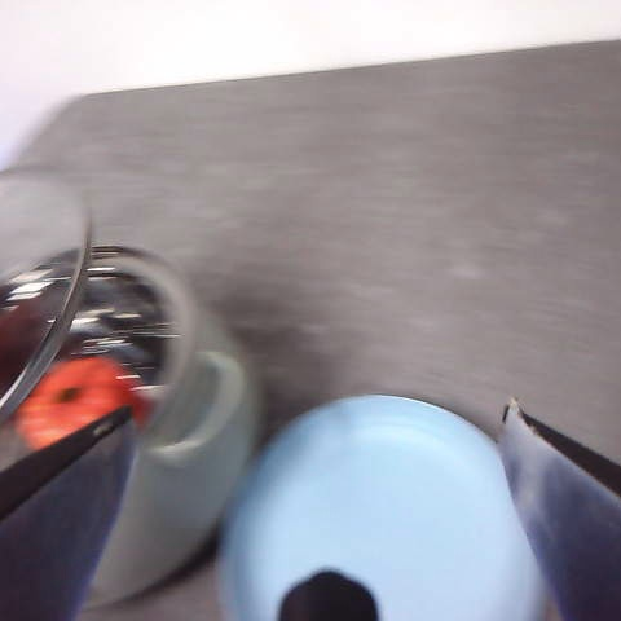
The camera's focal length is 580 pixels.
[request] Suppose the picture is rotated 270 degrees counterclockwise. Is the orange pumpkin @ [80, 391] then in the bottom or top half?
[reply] top
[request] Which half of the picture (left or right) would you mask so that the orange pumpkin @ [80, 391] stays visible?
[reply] right
